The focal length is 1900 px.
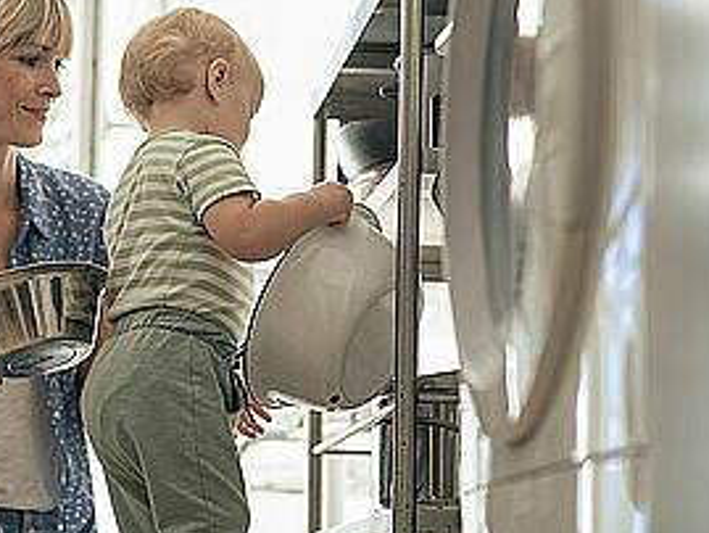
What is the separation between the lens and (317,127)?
2.37m

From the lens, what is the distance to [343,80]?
2199 millimetres

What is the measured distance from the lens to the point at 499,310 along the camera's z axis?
1.12m

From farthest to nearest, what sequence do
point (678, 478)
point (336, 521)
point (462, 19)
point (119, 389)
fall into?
1. point (336, 521)
2. point (119, 389)
3. point (462, 19)
4. point (678, 478)

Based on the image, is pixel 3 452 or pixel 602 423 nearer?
pixel 602 423

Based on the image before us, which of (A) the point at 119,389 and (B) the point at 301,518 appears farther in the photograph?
(B) the point at 301,518

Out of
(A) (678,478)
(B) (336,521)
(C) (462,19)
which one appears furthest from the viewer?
(B) (336,521)

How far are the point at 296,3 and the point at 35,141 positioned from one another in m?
1.92

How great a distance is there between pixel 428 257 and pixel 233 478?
320 mm

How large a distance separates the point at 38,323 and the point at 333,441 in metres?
0.68

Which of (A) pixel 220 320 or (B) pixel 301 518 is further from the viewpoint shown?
(B) pixel 301 518

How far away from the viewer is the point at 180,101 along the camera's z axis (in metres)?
1.79

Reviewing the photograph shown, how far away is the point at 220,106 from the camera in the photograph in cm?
180

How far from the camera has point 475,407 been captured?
1.15m

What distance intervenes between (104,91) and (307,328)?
1754mm

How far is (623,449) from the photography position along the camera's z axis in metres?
0.84

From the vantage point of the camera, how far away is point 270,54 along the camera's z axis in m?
3.80

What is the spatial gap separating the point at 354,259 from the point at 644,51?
90cm

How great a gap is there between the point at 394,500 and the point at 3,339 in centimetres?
39

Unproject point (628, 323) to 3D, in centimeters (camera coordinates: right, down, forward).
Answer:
(12, 2, 84)

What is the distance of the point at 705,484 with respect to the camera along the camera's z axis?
0.77 m

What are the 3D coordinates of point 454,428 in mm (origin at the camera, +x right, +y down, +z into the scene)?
(99, 162, 1910)

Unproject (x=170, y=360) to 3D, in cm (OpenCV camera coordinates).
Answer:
(-16, 8, 167)
